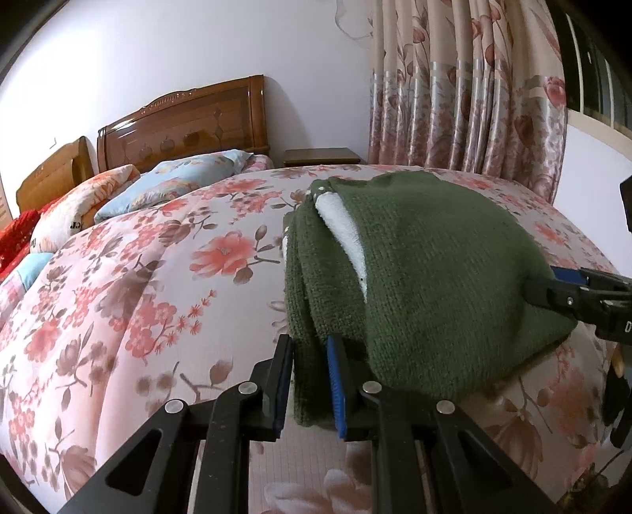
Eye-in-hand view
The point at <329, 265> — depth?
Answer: 146 millimetres
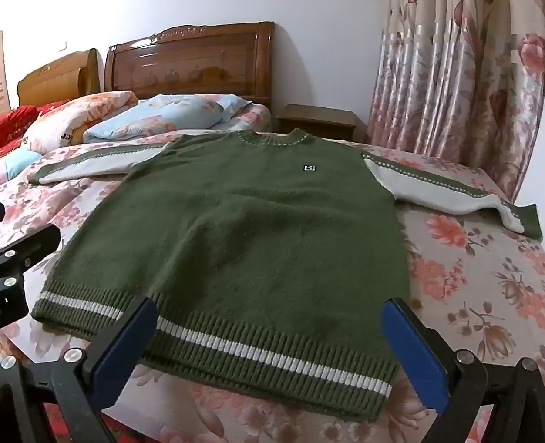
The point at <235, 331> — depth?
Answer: 206 millimetres
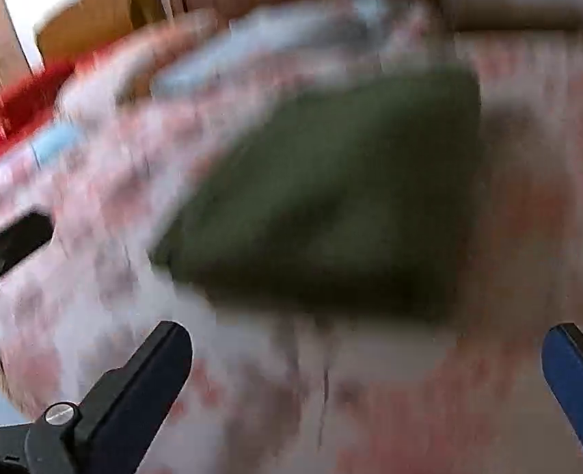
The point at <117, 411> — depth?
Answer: 79 millimetres
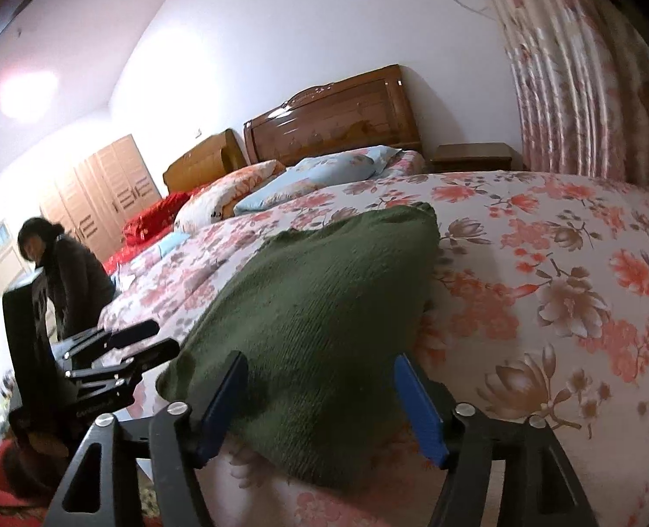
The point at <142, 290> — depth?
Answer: 539 millimetres
